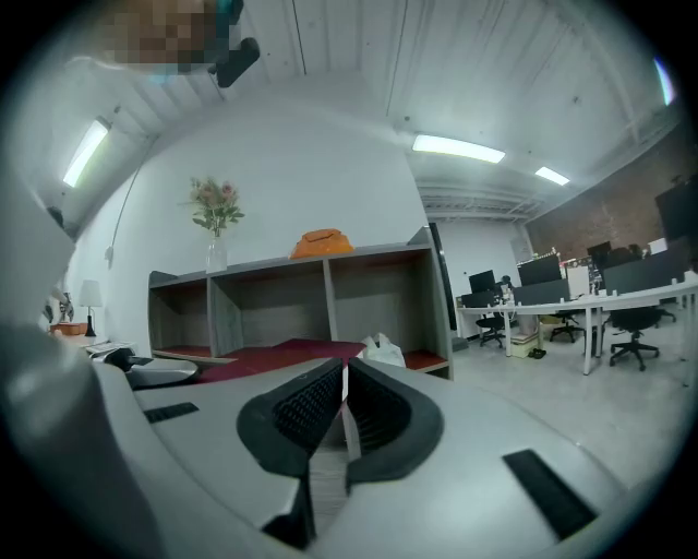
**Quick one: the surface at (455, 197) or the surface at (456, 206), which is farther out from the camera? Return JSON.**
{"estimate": "surface at (456, 206)"}

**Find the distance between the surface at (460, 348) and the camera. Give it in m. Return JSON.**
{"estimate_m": 2.46}

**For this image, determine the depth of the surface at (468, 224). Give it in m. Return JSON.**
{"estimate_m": 3.40}

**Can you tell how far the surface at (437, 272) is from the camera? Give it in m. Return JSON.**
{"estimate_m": 0.36}

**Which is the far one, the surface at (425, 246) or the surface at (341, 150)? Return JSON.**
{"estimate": "surface at (341, 150)"}

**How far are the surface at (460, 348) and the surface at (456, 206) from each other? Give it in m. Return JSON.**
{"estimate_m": 2.96}

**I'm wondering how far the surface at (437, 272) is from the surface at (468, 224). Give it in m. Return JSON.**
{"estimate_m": 4.27}

